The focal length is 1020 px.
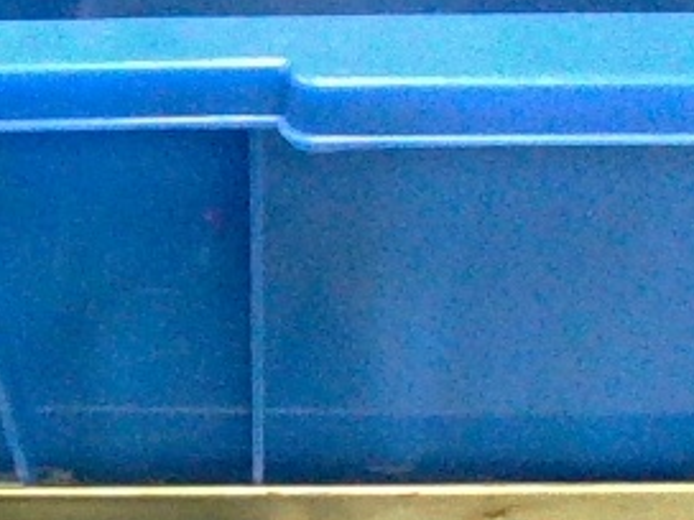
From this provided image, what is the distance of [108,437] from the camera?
11.03 inches

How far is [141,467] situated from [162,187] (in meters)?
0.118

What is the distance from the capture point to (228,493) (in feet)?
0.887

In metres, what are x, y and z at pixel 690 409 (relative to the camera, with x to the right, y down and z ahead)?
(0.087, 0.037, 0.273)

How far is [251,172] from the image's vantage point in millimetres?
198

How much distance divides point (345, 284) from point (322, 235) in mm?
18

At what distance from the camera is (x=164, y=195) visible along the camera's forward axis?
205 millimetres

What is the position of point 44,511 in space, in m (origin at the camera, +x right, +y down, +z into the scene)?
(-0.081, 0.067, 0.270)

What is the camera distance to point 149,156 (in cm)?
19.5

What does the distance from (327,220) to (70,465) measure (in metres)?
0.128

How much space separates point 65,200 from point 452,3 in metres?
0.350

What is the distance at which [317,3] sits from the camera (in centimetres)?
51.0

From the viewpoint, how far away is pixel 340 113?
0.573 ft

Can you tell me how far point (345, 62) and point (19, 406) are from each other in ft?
0.484

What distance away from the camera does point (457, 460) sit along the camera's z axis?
0.291 m

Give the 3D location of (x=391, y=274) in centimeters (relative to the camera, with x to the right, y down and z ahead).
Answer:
(0.9, 0.3, 22.8)

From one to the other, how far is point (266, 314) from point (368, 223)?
3.9 centimetres

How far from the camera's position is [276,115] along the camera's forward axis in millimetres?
179
